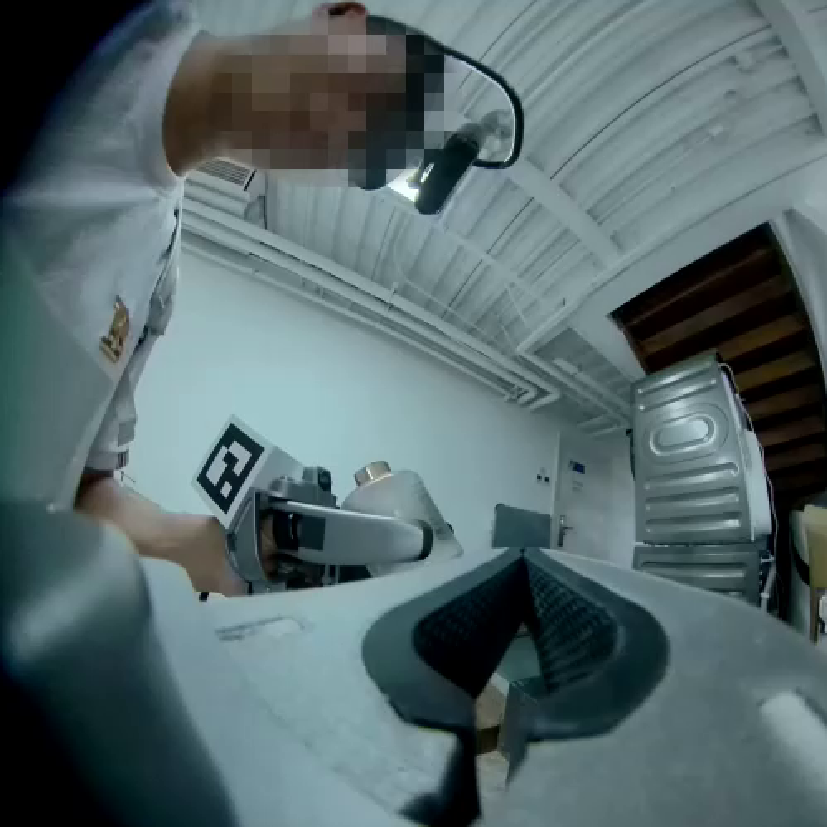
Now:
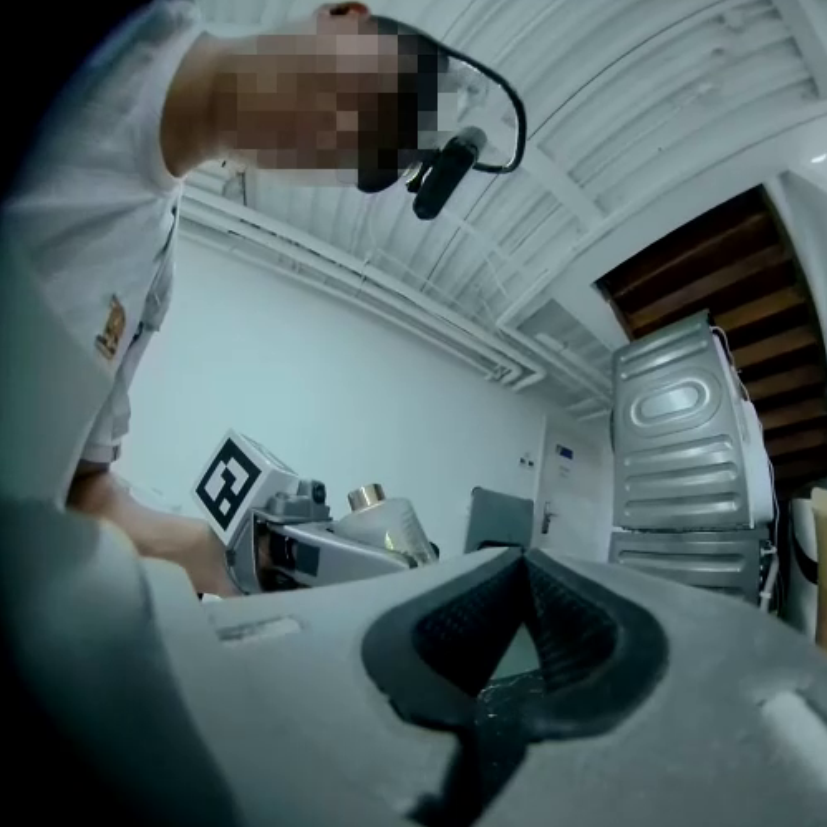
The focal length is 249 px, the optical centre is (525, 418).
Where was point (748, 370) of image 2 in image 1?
[752, 392]
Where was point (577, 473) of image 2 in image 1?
[589, 487]
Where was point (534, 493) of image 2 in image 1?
[551, 507]
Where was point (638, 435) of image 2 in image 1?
[656, 462]
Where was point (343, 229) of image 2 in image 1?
[367, 257]
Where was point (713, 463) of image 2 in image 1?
[720, 487]
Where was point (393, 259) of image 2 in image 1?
[416, 287]
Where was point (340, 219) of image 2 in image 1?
[364, 247]
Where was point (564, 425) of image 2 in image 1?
[576, 440]
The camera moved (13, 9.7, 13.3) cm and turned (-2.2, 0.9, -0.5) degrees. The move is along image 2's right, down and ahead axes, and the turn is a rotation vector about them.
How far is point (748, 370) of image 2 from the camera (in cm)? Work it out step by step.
In image 1: (752, 392)
Lens distortion: too large to triangulate
Depth by eye ≈ 144.3 cm
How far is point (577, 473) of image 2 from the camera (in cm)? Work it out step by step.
In image 1: (589, 487)
Lens distortion: small
With the camera's turn undone = (589, 487) rotated by (2.2, -0.9, 0.5) degrees = (584, 477)
Parallax in x = 584 - 577 = 7 px, too small to triangulate
Depth by eye ≈ 300.0 cm
